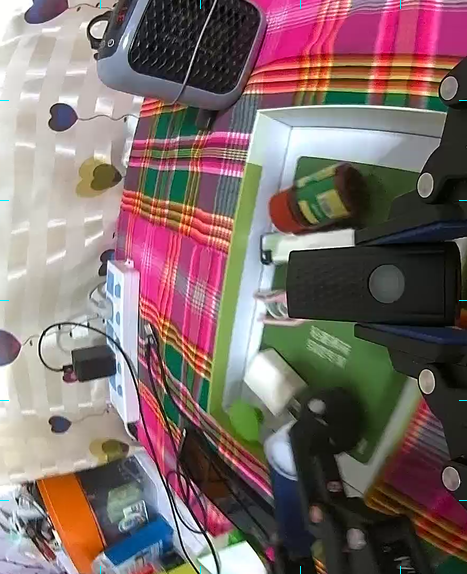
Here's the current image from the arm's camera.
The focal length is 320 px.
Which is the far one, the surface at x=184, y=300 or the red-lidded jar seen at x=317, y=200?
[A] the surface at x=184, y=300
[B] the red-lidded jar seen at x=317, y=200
A
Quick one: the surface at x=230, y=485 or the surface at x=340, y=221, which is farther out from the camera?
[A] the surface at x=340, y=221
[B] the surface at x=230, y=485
B
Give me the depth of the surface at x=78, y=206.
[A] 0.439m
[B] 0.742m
A
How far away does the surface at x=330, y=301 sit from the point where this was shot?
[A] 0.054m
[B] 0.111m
B
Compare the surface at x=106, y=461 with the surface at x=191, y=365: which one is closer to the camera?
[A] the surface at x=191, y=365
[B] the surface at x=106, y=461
A
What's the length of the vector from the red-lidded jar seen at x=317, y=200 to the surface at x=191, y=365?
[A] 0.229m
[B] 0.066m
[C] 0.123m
A
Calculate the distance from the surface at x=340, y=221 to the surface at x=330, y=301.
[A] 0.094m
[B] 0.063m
A
